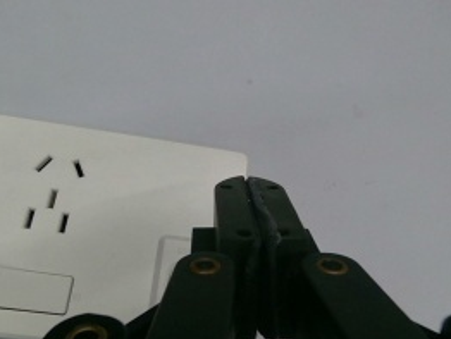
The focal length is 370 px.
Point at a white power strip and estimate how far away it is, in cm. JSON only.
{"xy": [26, 217], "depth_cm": 14.1}
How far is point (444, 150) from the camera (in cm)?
21.3
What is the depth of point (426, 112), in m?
0.221
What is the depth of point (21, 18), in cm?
20.3
